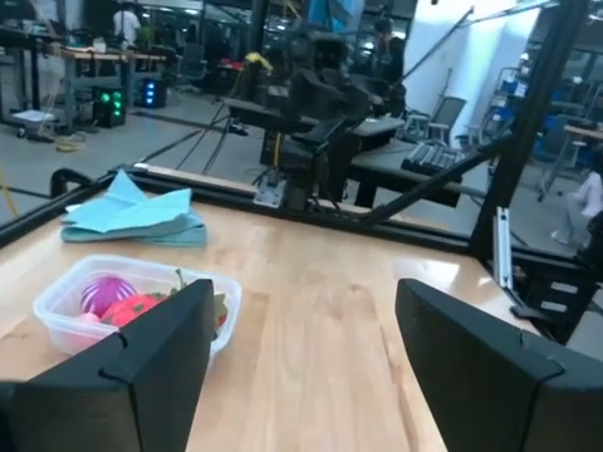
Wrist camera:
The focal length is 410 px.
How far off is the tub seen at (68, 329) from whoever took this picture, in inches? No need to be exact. Somewhere near 13 in.
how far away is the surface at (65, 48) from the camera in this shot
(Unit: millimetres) Around 3842 mm.
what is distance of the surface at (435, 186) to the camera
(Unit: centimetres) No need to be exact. 79 cm, roughly.
